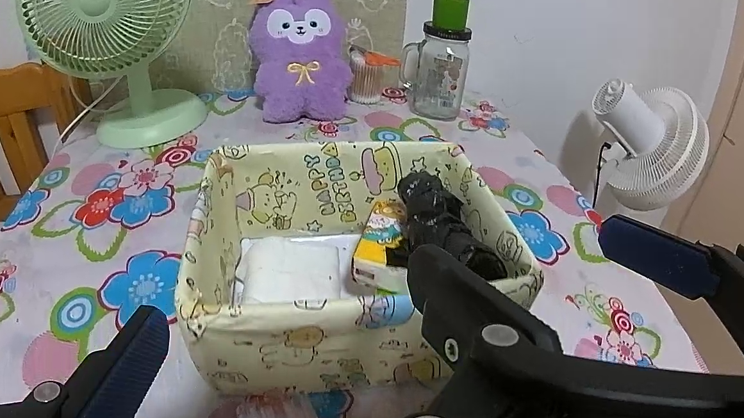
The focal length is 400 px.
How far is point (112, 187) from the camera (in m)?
0.416
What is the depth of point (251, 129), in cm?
53.3
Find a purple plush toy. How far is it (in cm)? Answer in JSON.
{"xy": [296, 36], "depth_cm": 51.6}
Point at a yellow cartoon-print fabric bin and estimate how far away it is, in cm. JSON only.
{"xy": [304, 186], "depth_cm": 30.8}
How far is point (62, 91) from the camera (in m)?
0.554
